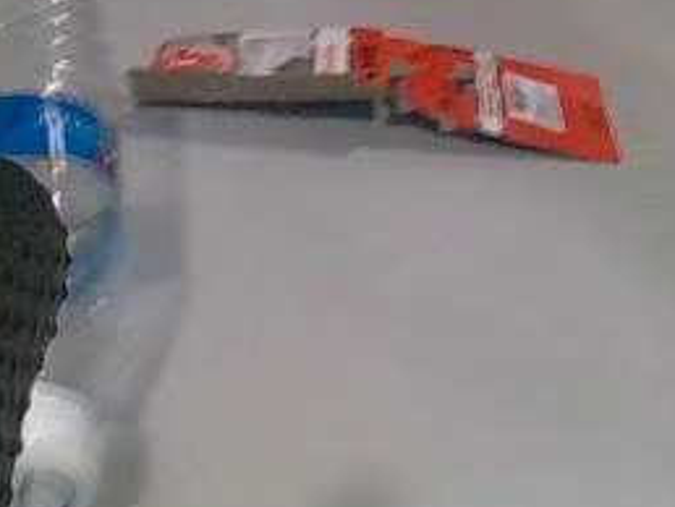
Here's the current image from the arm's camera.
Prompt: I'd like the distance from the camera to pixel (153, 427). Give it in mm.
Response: The camera is 229 millimeters from pixel (153, 427).

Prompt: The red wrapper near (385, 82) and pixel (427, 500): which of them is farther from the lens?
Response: The farther one is the red wrapper near (385, 82).

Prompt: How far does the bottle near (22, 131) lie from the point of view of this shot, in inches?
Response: Around 9.0 inches.

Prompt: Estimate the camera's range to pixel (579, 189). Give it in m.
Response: Maybe 0.312 meters.

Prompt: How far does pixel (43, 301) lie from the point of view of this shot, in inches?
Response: Maybe 3.7 inches.

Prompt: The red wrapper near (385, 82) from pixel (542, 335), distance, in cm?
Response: Roughly 11.1 centimeters in a straight line.

